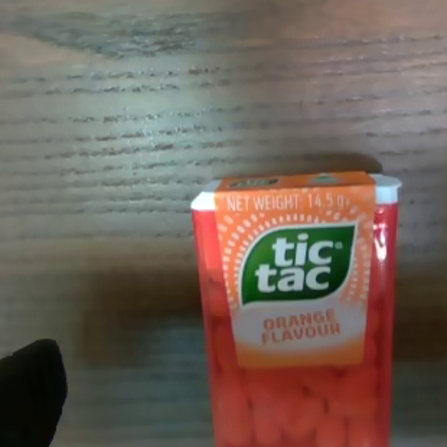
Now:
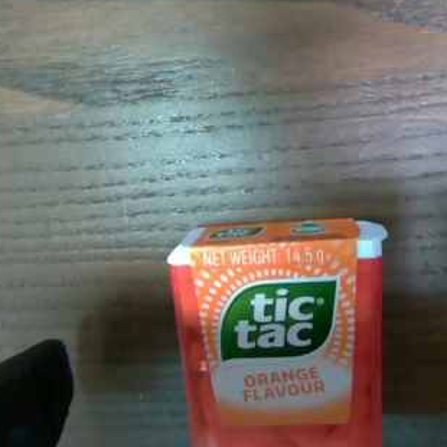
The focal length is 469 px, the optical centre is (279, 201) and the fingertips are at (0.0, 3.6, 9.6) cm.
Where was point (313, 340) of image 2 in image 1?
[331, 283]
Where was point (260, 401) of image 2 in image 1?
[278, 343]
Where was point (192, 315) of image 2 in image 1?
[214, 260]
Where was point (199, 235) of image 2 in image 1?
[219, 184]
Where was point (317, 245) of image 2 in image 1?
[338, 191]
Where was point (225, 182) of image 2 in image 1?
[240, 136]
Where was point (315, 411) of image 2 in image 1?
[330, 352]
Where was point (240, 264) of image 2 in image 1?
[263, 209]
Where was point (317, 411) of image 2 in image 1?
[333, 352]
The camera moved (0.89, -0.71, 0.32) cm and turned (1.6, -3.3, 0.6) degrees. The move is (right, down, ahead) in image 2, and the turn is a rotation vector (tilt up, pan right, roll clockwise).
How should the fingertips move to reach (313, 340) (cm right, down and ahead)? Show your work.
In image 1: (331, 283)
Lens distortion: small
Corrected for the turn = (331, 283) rotated by (-1.6, 3.3, -0.6) degrees = (360, 297)
Parallax in x = 360 - 313 = 47 px
Pixels from centre = 360 - 279 = 81 px
Depth = (focal length * move right - pixels from centre * move ahead) / parallax = (469 * 0.89 - 81 * 0.32) / 47 = (417.41 - 25.92) / 47 = 391.49 / 47 = 8.3 cm
Right of the camera = (x - centre x) * depth / focal length = (313 - 279) * 8.3 / 469 = 0.6 cm
Down from the camera = (y - centre y) * depth / focal length = (340 - 201) * 8.3 / 469 = 2.5 cm
Offset = (right, down, depth) - fingertips = (0.6, 2.5, 8.3) - (0.0, 3.6, 9.6) = (0.6, -1.1, -1.3) cm
Between the fingers? maybe
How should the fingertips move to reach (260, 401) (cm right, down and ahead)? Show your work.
In image 1: (278, 343)
Lens distortion: small
Corrected for the turn = (278, 343) rotated by (-1.6, 3.3, -0.6) degrees = (307, 358)
Parallax in x = 307 - 260 = 47 px
Pixels from centre = 307 - 279 = 28 px
Depth = (focal length * move right - pixels from centre * move ahead) / parallax = (469 * 0.89 - 28 * 0.32) / 47 = (417.41 - 8.96) / 47 = 408.45 / 47 = 8.7 cm
Right of the camera = (x - centre x) * depth / focal length = (260 - 279) * 8.7 / 469 = -0.4 cm
Down from the camera = (y - centre y) * depth / focal length = (401 - 201) * 8.7 / 469 = 3.7 cm
Offset = (right, down, depth) - fingertips = (-0.4, 3.7, 8.7) - (0.0, 3.6, 9.6) = (-0.4, 0.1, -0.9) cm
Between the fingers? yes
